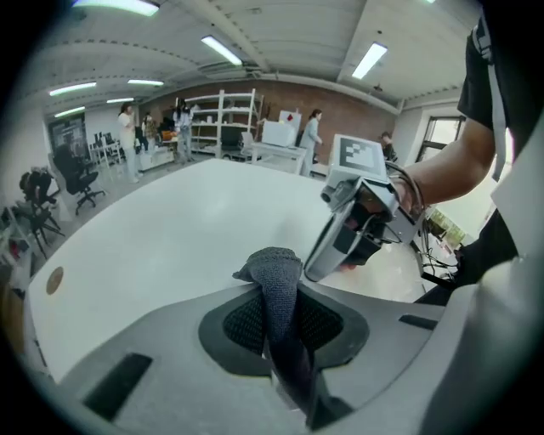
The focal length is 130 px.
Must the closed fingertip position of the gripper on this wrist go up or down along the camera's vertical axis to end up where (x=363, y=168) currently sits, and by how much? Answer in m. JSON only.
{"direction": "up", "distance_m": 0.111}

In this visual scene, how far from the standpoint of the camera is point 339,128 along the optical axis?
3282 mm

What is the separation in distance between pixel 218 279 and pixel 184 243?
0.094m

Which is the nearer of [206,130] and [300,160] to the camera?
[300,160]

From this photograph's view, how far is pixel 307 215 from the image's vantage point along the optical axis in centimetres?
33.8

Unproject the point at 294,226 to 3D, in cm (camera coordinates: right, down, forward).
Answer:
(4.2, 2.0, 29.2)

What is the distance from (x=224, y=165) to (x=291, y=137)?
143.8 cm

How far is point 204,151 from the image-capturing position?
4.015 meters

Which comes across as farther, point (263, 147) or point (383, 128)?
point (383, 128)

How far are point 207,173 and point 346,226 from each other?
489mm

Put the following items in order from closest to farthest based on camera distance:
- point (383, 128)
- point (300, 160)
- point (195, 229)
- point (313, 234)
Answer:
point (195, 229)
point (313, 234)
point (300, 160)
point (383, 128)

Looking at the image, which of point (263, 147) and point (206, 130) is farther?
point (206, 130)

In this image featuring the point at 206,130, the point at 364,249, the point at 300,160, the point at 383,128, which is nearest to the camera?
the point at 364,249

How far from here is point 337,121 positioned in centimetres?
319.6

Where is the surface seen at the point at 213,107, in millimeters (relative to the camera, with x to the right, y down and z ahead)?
(-2168, -3825, 3390)

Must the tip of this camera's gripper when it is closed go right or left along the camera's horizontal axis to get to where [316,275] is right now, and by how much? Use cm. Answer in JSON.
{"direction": "right", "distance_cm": 4.2}

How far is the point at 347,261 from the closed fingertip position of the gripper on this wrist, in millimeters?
115

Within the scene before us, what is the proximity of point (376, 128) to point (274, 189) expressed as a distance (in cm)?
482.2

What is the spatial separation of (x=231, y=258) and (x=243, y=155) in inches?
163.74

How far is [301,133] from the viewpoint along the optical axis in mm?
3427

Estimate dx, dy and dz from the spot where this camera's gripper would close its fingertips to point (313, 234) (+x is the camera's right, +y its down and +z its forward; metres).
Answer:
(0.075, -0.014, 0.171)

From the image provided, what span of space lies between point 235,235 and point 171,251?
0.116m

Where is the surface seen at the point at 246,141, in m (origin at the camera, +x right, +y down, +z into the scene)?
(-0.876, -2.210, 3.363)

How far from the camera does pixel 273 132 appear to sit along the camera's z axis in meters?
1.470

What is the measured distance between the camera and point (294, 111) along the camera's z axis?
332.7cm

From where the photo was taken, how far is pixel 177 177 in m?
0.371

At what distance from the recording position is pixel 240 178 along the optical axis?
0.450m
